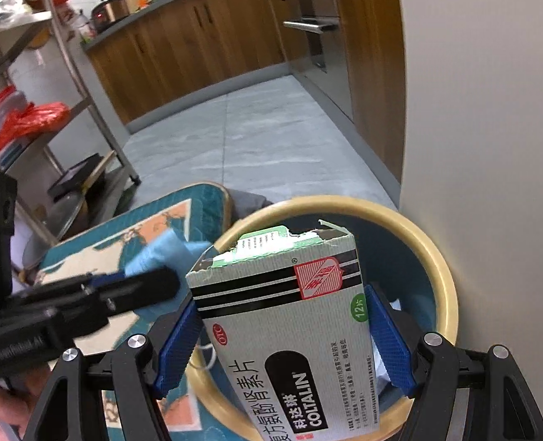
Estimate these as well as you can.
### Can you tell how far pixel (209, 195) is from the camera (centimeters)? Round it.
42 centimeters.

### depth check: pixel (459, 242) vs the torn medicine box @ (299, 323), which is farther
Pixel (459, 242).

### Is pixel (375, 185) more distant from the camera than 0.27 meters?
Yes.

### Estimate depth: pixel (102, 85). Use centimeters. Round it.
128 centimeters.

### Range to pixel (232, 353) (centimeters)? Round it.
10 centimeters.

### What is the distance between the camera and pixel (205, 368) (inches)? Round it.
8 inches.

